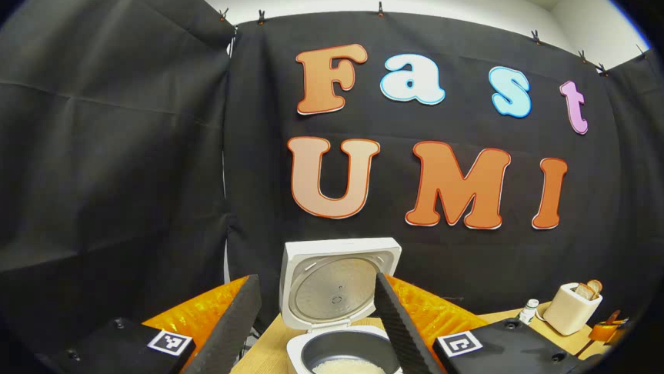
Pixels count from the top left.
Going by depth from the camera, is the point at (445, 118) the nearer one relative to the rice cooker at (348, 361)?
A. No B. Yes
A.
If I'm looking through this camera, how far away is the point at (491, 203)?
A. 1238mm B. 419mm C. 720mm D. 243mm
C.
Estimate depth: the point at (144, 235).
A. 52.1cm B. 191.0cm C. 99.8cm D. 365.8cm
A.
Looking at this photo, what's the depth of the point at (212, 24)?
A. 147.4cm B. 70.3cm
B.
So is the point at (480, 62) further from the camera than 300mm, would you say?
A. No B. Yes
B.
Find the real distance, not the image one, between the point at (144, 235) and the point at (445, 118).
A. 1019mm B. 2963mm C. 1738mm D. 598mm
A.
